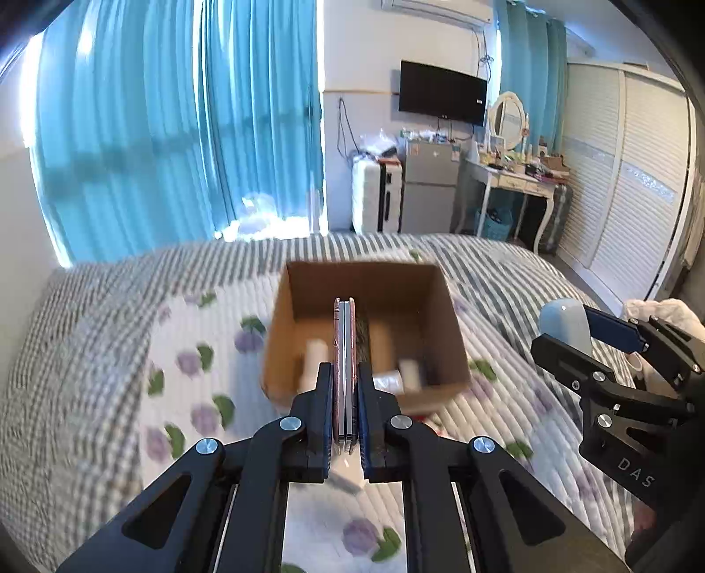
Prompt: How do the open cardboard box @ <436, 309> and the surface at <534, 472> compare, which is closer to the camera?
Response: The surface at <534, 472>

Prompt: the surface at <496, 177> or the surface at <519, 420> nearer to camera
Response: The surface at <519, 420>

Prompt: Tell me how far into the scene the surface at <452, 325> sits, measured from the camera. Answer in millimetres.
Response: Approx. 313 mm

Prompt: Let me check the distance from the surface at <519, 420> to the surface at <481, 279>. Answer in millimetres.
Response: Approx. 290 mm

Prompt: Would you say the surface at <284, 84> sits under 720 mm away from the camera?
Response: No

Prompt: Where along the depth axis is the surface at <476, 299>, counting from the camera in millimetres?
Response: Approx. 448 mm

